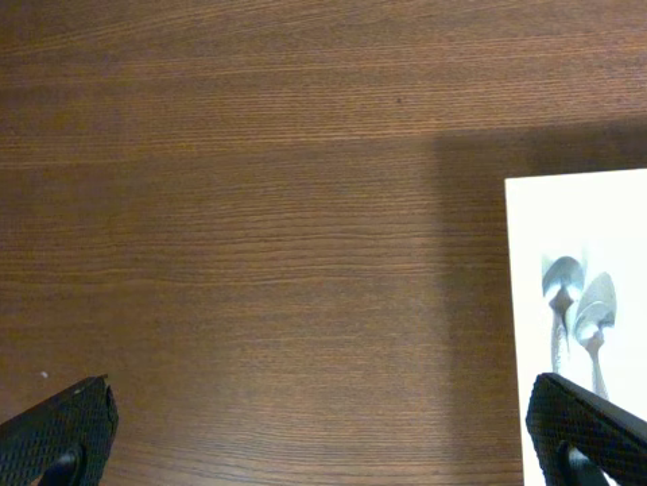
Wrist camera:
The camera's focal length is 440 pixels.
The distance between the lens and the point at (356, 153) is 33.7 cm.
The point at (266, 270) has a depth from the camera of 34.4 cm.
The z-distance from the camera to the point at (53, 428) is 7.5 cm.
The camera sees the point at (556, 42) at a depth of 31.8 cm.
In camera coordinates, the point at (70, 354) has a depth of 36.6 cm.
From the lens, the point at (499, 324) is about 32.1 cm away.
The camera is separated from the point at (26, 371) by 37.2 cm.
